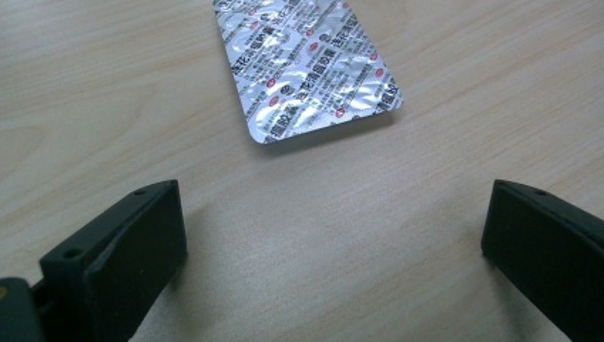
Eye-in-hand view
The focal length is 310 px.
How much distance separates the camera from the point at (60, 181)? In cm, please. 10.7
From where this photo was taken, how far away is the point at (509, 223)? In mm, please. 76
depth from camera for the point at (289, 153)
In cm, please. 11.2
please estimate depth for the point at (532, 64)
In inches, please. 5.2
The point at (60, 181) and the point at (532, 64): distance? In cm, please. 19.1
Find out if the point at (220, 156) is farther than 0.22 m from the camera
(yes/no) no
